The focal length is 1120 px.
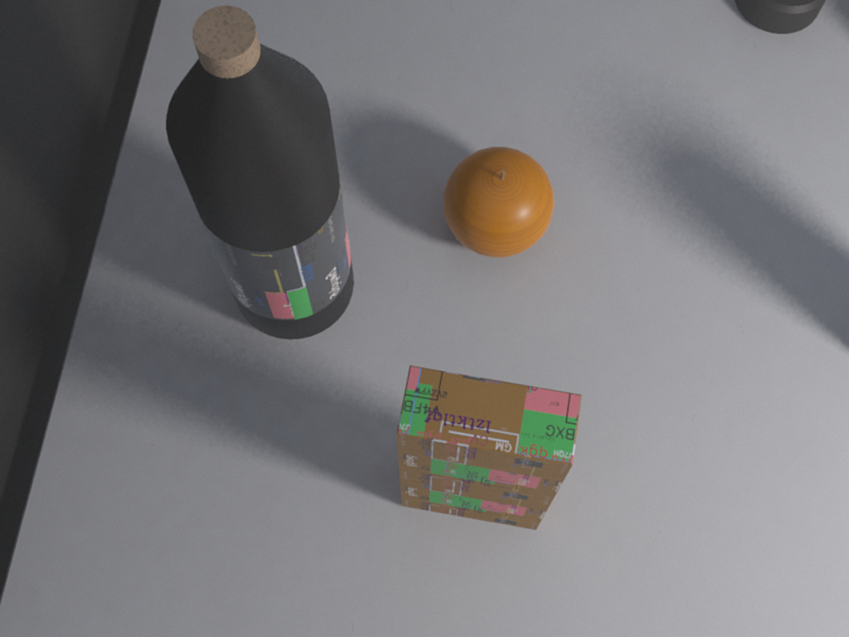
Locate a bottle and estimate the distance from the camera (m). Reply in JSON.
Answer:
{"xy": [264, 177], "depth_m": 0.582}

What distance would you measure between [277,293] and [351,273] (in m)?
0.09

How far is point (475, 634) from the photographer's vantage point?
73.4cm

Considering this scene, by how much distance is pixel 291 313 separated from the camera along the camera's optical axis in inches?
29.78

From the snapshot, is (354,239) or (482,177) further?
(354,239)

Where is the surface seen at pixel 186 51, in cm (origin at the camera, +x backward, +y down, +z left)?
(-88.8, -21.1, 18.8)

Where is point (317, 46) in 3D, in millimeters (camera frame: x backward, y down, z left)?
(-891, -216, 85)

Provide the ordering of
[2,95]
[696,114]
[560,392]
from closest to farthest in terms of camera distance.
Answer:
[560,392], [2,95], [696,114]

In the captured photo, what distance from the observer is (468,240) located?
78.6 centimetres

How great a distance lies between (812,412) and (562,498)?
18.8cm

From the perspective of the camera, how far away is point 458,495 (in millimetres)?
697

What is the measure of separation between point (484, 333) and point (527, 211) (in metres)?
0.10

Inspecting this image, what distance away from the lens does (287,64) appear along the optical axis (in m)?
0.58

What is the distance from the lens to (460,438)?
580 mm

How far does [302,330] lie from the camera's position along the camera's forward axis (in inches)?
31.09

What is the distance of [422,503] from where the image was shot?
29.10 inches

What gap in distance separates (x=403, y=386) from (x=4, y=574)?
31.4 cm

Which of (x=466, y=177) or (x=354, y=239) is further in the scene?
(x=354, y=239)
